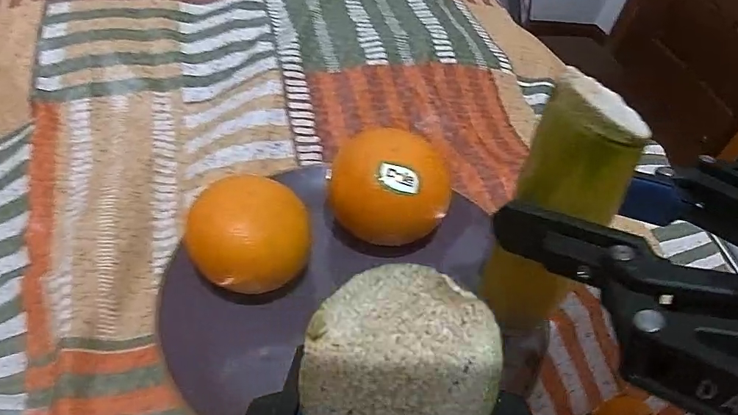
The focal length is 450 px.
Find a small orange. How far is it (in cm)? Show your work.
Pixel: (390, 181)
Edges: (328, 186), (450, 186)
Span in the image = 450 - 328 = 122 px
Actual span: about 6.4 cm
Distance from the camera = focal length * actual span / span in the image = 450 * 6.4 / 122 = 23.6 cm
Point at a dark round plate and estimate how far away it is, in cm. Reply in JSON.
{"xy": [227, 347], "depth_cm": 19.8}
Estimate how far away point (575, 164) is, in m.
0.126
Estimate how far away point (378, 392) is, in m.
0.077
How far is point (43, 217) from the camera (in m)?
0.220
